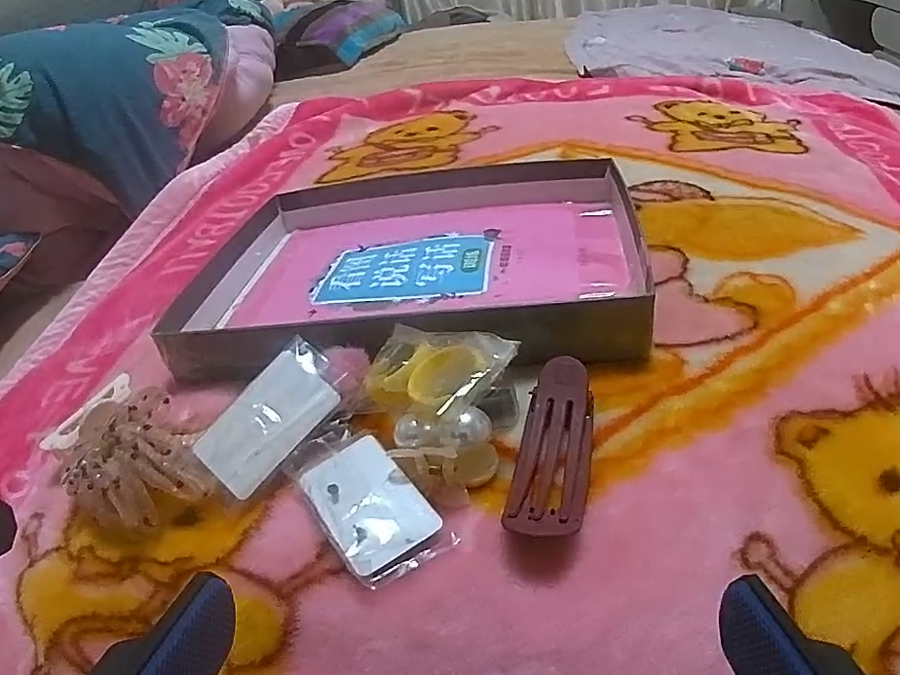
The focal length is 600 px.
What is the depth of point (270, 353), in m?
0.333
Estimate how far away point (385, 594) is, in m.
0.226
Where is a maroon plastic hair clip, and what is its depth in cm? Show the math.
Location: (556, 436)
Opposite edges: (522, 440), (590, 456)
Size in pixels = √((590 − 522)² + (456 − 440)²) = 70 px
True size ≈ 3.2 cm
Depth = focal length × true size ÷ size in pixels = 600 × 3.2 ÷ 70 = 27.4 cm
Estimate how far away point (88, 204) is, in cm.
58.6
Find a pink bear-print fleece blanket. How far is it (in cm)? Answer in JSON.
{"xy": [885, 410], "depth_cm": 25.9}
